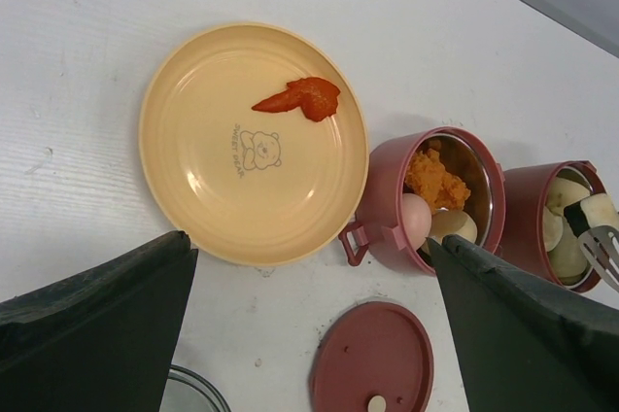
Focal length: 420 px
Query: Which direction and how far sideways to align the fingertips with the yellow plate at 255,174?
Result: 6.0 cm left
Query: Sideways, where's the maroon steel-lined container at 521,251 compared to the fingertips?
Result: 19.8 cm right
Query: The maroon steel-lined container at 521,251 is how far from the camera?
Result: 42.4 cm
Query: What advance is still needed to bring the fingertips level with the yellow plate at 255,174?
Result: 15.8 cm
